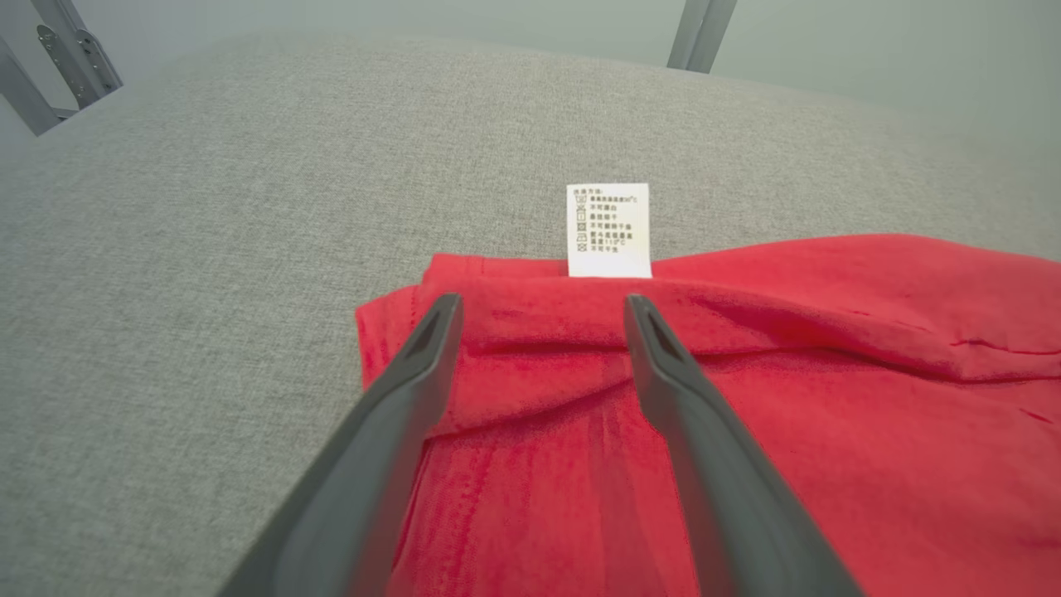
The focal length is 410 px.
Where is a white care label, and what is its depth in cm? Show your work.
Position in the image: (606, 206)
Endpoints: (609, 183), (609, 277)
Size in pixels = 277 − 183 = 94 px
Real size ≈ 3.0 cm
Distance = focal length × real size ÷ size in pixels = 410 × 3.0 ÷ 94 = 13.1 cm
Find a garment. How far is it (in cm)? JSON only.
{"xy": [871, 341], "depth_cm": 12.7}
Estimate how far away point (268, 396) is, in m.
0.125
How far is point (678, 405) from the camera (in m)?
0.076
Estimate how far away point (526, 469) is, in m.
0.114
